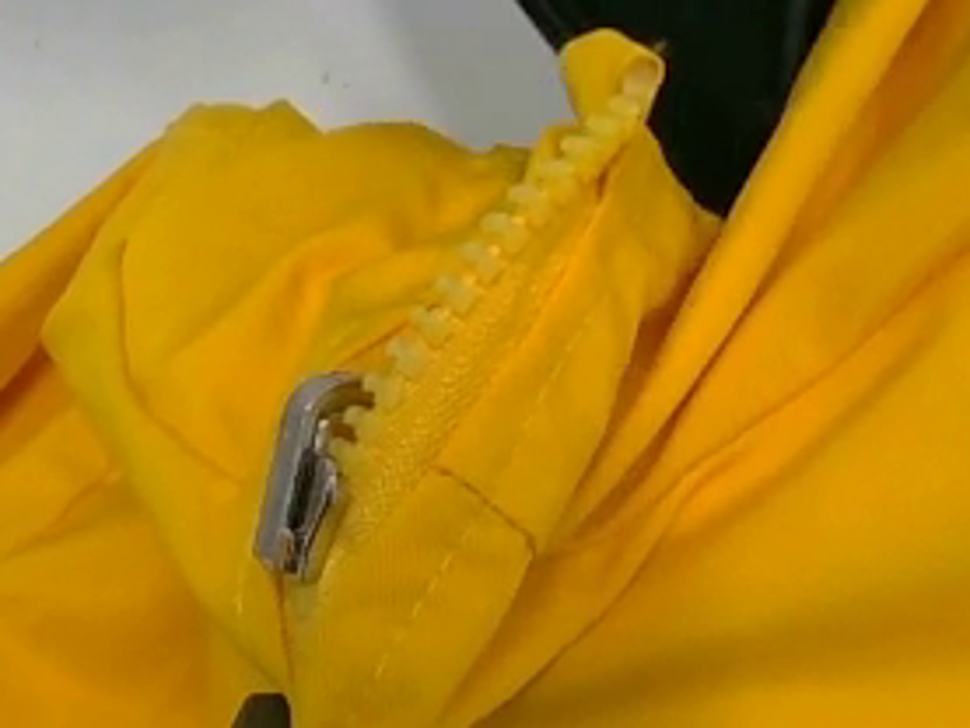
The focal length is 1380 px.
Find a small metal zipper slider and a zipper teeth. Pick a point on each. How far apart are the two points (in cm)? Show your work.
Small metal zipper slider: pixel (302, 477), depth ≈ 12.3 cm
Zipper teeth: pixel (562, 180), depth ≈ 13.8 cm
Gap in the image plane ≈ 4.0 cm
Depth gap = 13.8 - 12.3 = 1.5 cm
Distance = √(gap in the image plane² + depth gap²) = √(4.0² + 1.5²) = 4.3 cm
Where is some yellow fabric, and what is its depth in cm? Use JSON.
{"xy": [912, 558], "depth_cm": 15.7}
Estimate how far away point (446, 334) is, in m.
0.129
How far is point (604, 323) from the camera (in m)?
0.138
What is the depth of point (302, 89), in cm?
36.9
